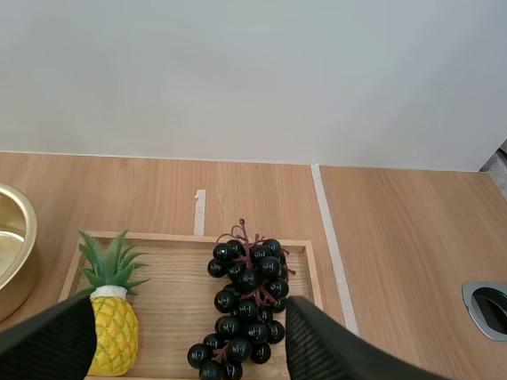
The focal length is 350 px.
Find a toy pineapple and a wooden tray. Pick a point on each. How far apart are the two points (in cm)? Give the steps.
Toy pineapple: pixel (111, 271), depth ≈ 32.1 cm
Wooden tray: pixel (174, 309), depth ≈ 35.1 cm
Gap in the image plane ≈ 6.9 cm
Depth gap = 35.1 − 32.1 = 3.0 cm
Straight-line distance = √(gap in the image plane² + depth gap²) = √(6.9² + 3.0²) = 7.5 cm
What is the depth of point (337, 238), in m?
0.428
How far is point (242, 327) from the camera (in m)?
0.305
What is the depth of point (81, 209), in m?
0.433
